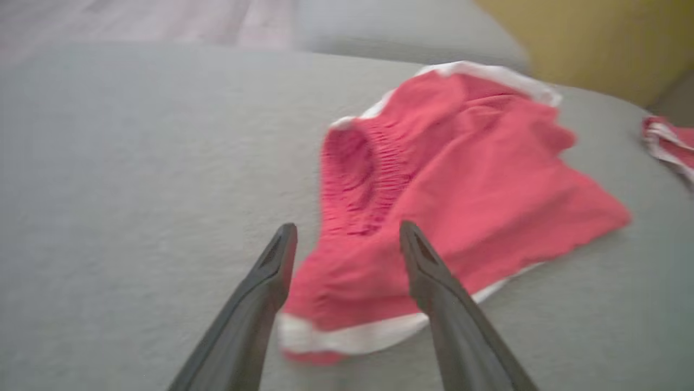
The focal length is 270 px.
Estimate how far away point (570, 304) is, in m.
0.190
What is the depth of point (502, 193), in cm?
19.8
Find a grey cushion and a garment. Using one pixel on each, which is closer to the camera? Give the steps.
Grey cushion: at (425, 31), depth ≈ 57.3 cm
Garment: at (444, 162), depth ≈ 18.7 cm
Compare the depths: 18.7 < 57.3
Closer to the camera: garment
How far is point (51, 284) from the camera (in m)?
0.144
